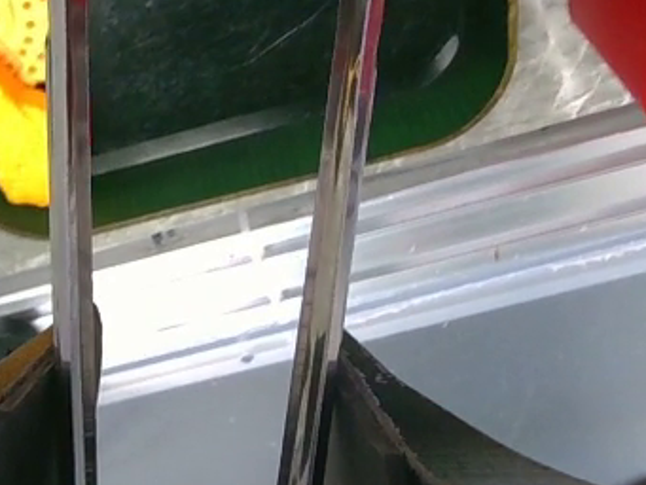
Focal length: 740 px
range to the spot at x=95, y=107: 240 millimetres
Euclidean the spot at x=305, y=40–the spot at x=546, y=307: 193 millimetres
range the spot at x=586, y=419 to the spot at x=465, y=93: 269 millimetres
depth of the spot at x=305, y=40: 237 millimetres
